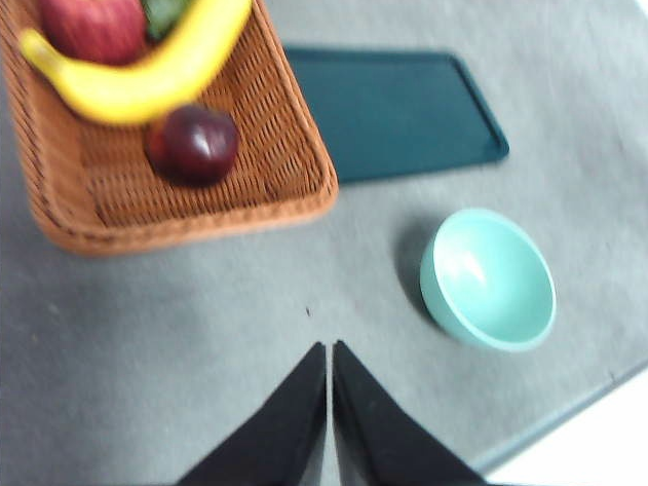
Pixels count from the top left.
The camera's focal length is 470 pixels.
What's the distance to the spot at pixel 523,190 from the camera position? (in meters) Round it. Maybe 0.53 m.
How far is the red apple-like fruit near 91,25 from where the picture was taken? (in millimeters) Approximately 319 mm.
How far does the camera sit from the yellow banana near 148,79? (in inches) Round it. I'd estimate 13 in.
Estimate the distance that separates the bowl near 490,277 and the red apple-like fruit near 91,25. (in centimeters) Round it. Approximately 39 cm.
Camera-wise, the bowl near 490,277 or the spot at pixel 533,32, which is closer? The bowl near 490,277 is in front.
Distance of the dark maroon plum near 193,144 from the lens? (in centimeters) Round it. The camera is 31 cm from the dark maroon plum near 193,144.
